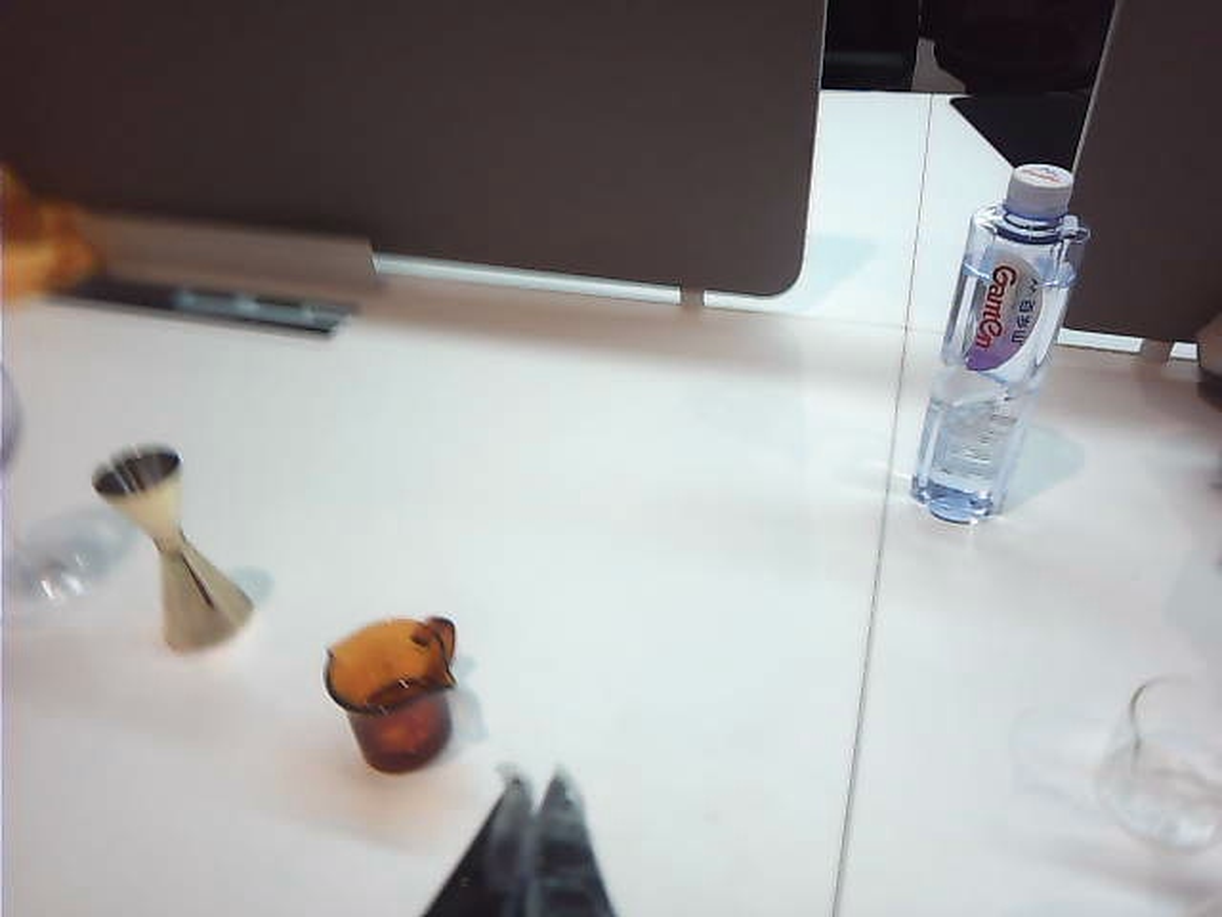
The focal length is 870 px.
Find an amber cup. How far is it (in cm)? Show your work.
Location: (388, 673)
Edges: (388, 621), (393, 772)
Size in the image = sqrt((393 - 388)^2 + (772 - 621)^2) = 151 px
Actual size ≈ 7.7 cm
Distance = focal length * actual size / size in the image = 870 * 7.7 / 151 = 44.4 cm
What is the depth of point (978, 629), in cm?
52.3
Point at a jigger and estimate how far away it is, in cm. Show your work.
Location: (205, 610)
Edges: (128, 451), (217, 641)
Size in the image = sqrt((217 - 128)^2 + (641 - 451)^2) = 210 px
Actual size ≈ 12.7 cm
Distance = focal length * actual size / size in the image = 870 * 12.7 / 210 = 52.6 cm
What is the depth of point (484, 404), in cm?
72.8
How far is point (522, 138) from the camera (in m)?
0.768
